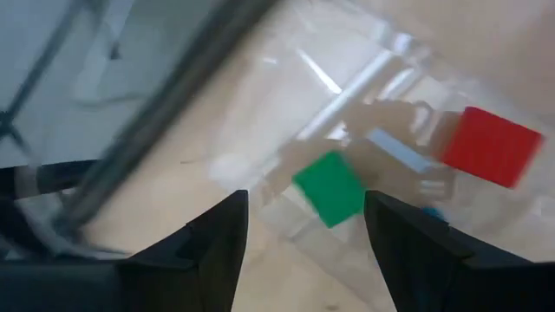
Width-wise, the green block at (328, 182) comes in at 0.03 meters.
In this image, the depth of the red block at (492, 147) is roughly 0.13 meters.
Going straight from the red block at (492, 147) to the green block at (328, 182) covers 0.08 meters.
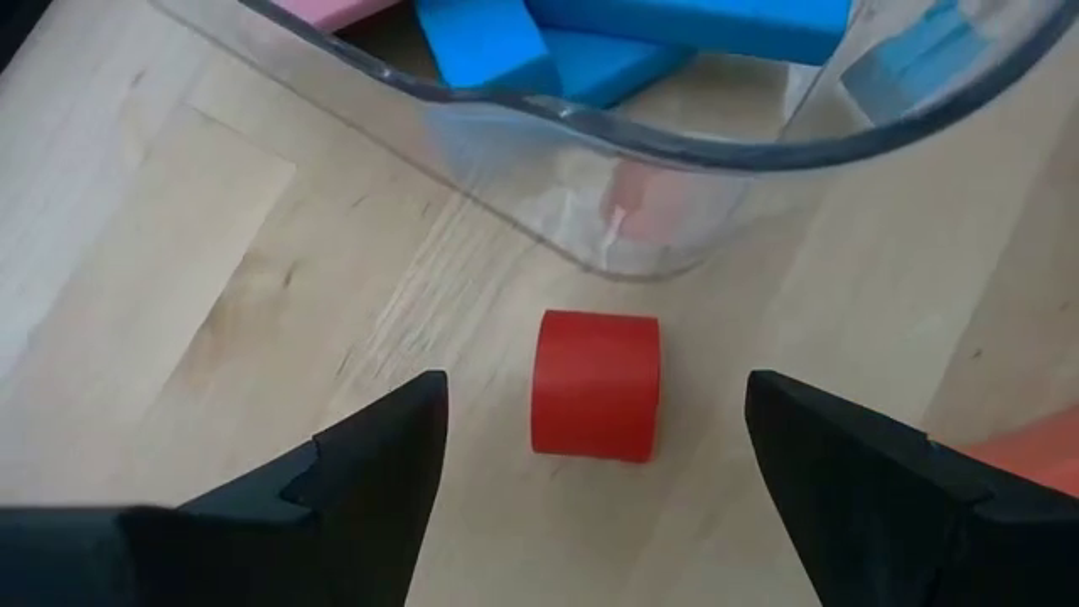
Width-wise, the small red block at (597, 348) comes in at 0.03 meters.
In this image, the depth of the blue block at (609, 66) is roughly 0.14 meters.
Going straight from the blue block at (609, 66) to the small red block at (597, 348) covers 0.07 meters.
